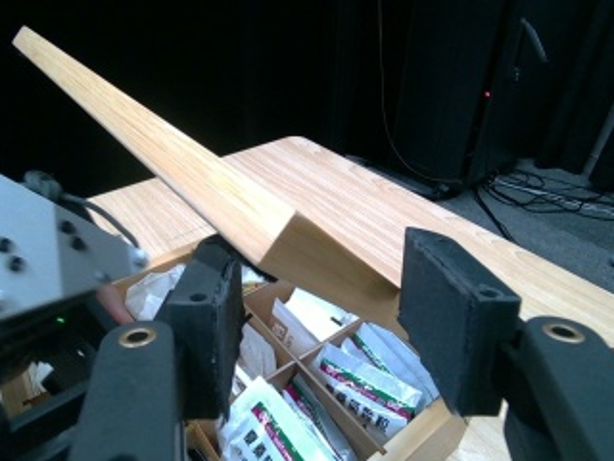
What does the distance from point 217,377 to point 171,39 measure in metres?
1.17

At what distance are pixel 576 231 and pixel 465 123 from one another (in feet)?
2.04

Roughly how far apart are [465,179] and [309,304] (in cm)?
160.1

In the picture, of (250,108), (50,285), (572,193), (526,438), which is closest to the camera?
(526,438)

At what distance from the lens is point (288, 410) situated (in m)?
0.22

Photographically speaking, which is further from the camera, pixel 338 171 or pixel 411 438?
pixel 338 171

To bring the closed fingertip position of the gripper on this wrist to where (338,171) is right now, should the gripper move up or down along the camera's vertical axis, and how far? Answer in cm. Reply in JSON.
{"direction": "up", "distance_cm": 9.3}

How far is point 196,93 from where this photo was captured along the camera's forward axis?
118.6cm

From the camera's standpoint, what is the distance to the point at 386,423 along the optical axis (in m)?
0.23

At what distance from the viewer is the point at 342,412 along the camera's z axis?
0.23m

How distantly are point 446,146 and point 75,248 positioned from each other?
5.598 ft

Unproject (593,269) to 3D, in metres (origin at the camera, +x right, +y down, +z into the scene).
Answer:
(0.999, 0.137, 1.495)

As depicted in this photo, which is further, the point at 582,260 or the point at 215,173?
the point at 582,260

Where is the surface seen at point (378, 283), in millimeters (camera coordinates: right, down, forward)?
(18, 14, 108)

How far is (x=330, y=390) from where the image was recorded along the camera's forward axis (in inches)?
9.67

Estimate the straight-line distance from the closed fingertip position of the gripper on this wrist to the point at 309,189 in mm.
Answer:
464

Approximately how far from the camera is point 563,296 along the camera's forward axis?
1.374ft

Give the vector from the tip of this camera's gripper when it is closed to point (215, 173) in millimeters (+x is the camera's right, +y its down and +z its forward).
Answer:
(-23, -19, -23)

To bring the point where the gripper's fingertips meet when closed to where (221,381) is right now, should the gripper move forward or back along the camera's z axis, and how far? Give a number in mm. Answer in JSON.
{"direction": "back", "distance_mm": 36}

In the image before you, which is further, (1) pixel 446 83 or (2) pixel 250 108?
(1) pixel 446 83

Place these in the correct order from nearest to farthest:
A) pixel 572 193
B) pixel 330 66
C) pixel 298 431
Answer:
pixel 298 431, pixel 330 66, pixel 572 193

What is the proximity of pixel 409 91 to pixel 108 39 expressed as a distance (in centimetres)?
112.0

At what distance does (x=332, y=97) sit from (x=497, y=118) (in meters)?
0.66

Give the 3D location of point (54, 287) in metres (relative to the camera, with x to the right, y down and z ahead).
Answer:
(-0.078, 0.017, 0.125)

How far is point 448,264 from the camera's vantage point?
84 mm

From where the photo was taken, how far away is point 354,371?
9.73 inches

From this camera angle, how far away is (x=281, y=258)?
8.0 cm
